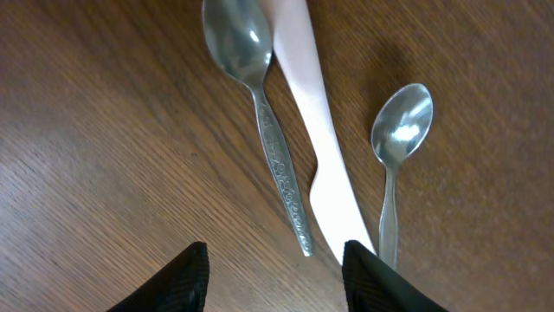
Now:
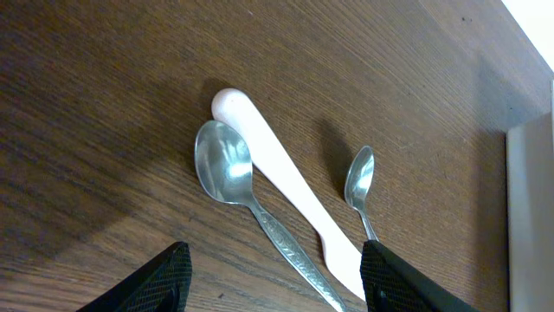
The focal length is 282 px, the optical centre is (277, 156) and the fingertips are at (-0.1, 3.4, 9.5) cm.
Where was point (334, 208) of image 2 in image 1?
[354, 148]
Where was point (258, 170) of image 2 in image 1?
[278, 63]
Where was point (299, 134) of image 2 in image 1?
[351, 48]
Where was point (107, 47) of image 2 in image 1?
out of view
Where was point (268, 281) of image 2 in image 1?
[242, 171]
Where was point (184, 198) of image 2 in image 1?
[197, 57]
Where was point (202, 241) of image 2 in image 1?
[197, 101]
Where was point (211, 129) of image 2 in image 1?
out of view
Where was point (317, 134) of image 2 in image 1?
[374, 57]
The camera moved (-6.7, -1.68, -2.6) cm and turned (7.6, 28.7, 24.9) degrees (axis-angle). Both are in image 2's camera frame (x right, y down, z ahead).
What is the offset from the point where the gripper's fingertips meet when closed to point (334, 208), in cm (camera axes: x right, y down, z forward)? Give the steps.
Same point in image 1: (354, 148)
Lens distortion: small
With the camera's turn undone = (354, 148) rotated by (-7.6, -28.7, -24.9) degrees = (212, 184)
Shift in x = 212 − 334 = -122 px
Pixels from centre = 212 − 277 = -65 px
Depth = (focal length × move right − pixels from centre × move ahead) / shift = (282 × (-6.7) − (-65) × (-2.6)) / (-122) = (-1889.4 − 169) / (-122) = -2058.4 / (-122) = 16.9 cm
Right of the camera = (x − centre x) × depth / focal length = (334 − 277) × 16.9 / 282 = 3.4 cm
Down from the camera = (y − centre y) × depth / focal length = (208 − 156) × 16.9 / 282 = 3.1 cm
Offset = (right, down, depth) − fingertips = (3.4, 3.1, 16.9) − (-0.1, 3.4, 9.5) = (3.5, -0.3, 7.4) cm
Between the fingers? no
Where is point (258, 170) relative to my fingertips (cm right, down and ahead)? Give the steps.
Same point in image 1: (278, 63)
Lens distortion: small
With the camera's turn undone = (278, 63) rotated by (-7.6, -28.7, -24.9) degrees = (92, 133)
Shift in x = 92 − 258 = -166 px
Pixels from centre = 92 − 277 = -185 px
Depth = (focal length × move right − pixels from centre × move ahead) / shift = (282 × (-6.7) − (-185) × (-2.6)) / (-166) = (-1889.4 − 481) / (-166) = -2370.4 / (-166) = 14.3 cm
Right of the camera = (x − centre x) × depth / focal length = (258 − 277) × 14.3 / 282 = -1.0 cm
Down from the camera = (y − centre y) × depth / focal length = (170 − 156) × 14.3 / 282 = 0.7 cm
Offset = (right, down, depth) − fingertips = (-1.0, 0.7, 14.3) − (-0.1, 3.4, 9.5) = (-0.9, -2.7, 4.8) cm
Between the fingers? no
